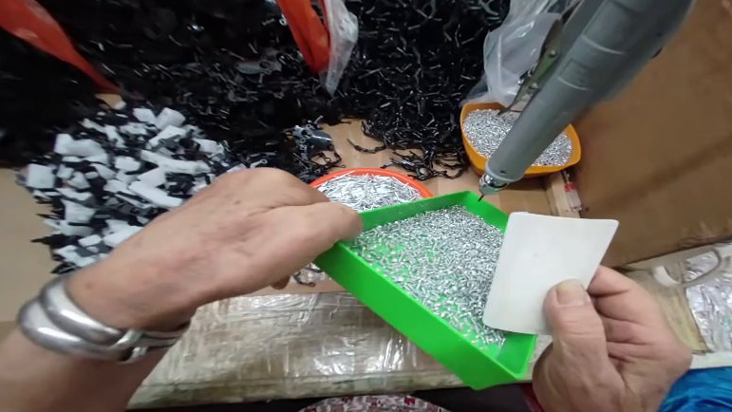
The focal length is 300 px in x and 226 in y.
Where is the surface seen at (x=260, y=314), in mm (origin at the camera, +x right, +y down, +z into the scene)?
(-104, 142, 292)

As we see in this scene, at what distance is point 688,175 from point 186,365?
49.2cm

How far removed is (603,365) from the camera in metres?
0.103

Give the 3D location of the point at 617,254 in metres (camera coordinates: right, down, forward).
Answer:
(0.270, 0.064, 0.274)

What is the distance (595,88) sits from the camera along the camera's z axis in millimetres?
159

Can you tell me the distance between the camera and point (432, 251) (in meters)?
0.228

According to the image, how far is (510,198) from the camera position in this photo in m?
0.382

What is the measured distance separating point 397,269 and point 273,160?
10.35 inches

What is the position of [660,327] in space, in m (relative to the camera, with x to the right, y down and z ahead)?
(0.138, 0.073, 0.107)

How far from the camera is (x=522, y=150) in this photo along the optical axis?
213mm

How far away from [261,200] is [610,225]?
0.533ft

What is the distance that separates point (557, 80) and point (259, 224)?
180 millimetres

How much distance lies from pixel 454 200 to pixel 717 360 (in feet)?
1.279

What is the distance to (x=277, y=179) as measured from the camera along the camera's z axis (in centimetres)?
14.8

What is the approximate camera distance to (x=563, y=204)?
35.7 cm

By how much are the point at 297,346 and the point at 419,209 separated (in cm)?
20.9

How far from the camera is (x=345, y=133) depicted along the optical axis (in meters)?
0.454

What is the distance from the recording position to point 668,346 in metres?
0.101
